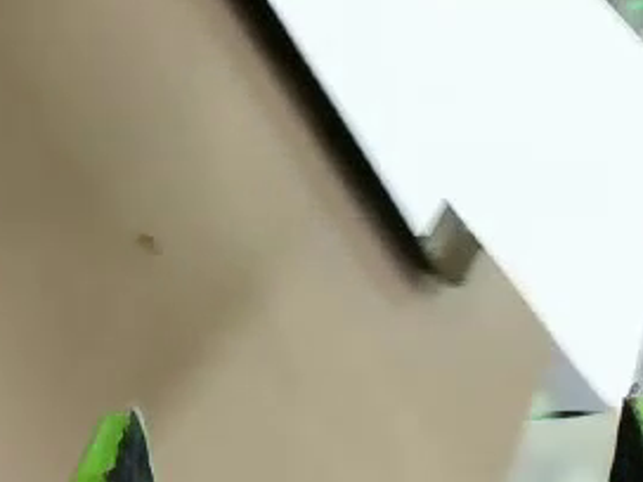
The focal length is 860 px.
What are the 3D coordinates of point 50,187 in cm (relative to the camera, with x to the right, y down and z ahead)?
(-14.5, -2.7, 44.4)

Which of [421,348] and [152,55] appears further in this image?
[421,348]

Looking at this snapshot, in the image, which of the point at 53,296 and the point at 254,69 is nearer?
the point at 53,296

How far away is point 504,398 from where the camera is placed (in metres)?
0.749

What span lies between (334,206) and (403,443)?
182mm

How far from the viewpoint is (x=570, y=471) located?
93.0cm

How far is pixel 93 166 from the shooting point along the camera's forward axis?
18.58 inches

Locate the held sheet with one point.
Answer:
(414, 22)

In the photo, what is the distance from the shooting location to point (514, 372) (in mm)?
775

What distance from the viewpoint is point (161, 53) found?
1.781ft

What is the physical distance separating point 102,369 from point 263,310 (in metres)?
0.134

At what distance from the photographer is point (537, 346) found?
832mm

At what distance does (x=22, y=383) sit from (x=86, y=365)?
0.040m

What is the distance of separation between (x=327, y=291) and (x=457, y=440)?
6.95 inches

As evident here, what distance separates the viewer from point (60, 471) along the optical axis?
0.396m

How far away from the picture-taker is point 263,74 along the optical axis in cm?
62.0

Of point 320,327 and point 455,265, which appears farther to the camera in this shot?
point 455,265

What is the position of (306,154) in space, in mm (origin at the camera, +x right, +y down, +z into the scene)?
(-11, -63, 628)
